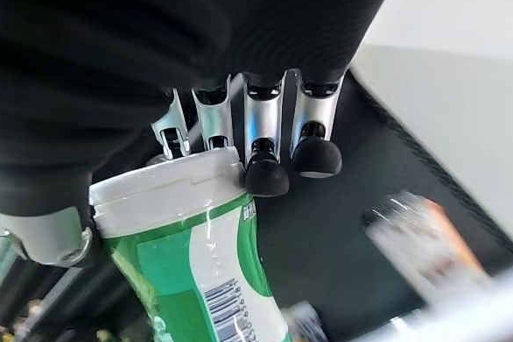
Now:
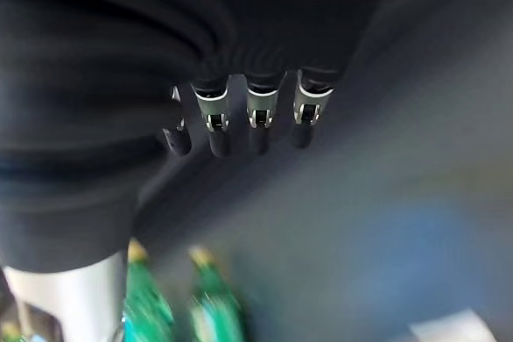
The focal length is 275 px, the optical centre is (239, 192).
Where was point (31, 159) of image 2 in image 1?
on the gripper
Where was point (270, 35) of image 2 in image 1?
on the gripper
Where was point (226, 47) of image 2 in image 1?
on the gripper
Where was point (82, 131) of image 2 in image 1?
on the gripper
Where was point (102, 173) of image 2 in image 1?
on the gripper
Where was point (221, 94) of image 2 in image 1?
on the gripper
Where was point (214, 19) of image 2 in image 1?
on the gripper
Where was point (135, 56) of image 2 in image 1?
on the gripper
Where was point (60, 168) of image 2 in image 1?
on the gripper
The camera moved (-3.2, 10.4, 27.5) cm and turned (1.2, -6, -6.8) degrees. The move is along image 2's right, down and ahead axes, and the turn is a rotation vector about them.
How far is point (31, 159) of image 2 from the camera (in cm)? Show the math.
In image 1: it moves with the camera, so can't triangulate
Estimated depth ≈ 5.7 cm
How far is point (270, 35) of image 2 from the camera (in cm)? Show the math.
In image 1: it moves with the camera, so can't triangulate
Estimated depth ≈ 6.3 cm
